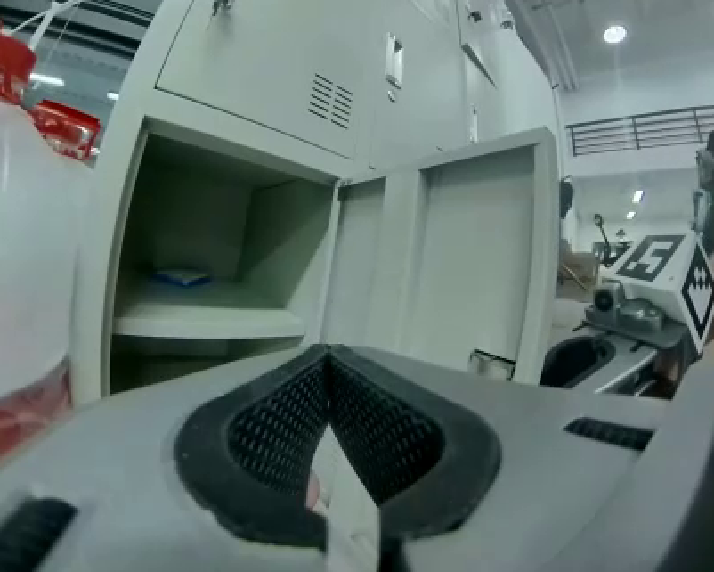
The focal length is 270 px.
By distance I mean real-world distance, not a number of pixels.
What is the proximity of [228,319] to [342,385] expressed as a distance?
293 mm

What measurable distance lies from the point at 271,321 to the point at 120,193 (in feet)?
0.85

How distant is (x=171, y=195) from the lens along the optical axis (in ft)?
1.64

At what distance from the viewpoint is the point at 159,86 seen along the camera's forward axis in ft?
0.55

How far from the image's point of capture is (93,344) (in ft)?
0.61

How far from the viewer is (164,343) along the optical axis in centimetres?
54.6

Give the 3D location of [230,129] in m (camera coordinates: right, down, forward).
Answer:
(-0.132, -0.160, 0.228)

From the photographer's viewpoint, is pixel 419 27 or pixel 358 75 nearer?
pixel 358 75

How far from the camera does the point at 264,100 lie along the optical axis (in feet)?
0.80

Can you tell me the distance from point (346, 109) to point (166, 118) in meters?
0.24

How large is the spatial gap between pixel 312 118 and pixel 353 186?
0.11 m

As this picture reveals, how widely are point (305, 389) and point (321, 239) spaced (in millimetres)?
329

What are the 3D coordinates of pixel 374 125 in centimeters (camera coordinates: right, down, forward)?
(3.2, -24.1, 36.0)

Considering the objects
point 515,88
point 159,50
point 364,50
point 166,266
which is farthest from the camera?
point 515,88

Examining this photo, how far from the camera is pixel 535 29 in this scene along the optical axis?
3.00m

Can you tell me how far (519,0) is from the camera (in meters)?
2.60

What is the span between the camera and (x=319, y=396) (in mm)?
108

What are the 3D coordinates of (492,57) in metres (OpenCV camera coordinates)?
(0.486, -0.721, 0.647)

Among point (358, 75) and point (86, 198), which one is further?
point (358, 75)

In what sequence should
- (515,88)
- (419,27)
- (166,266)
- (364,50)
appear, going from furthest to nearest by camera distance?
(515,88), (166,266), (419,27), (364,50)

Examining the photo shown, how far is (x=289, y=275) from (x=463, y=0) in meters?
0.94

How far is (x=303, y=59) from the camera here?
260 mm

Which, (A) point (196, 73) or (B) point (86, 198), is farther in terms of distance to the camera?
(A) point (196, 73)
